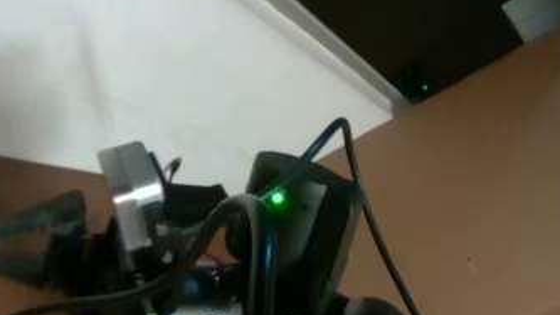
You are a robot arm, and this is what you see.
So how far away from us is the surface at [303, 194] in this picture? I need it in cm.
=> 31.7 centimeters from the camera.
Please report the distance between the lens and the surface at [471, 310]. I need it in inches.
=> Depth: 36.6 inches.
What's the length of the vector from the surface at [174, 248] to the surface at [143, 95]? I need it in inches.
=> I'd say 16.8 inches.
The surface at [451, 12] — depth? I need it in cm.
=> Roughly 95.6 centimeters from the viewpoint.
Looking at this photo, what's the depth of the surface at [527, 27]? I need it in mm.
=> About 1038 millimeters from the camera.
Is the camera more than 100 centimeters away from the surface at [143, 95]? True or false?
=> False.
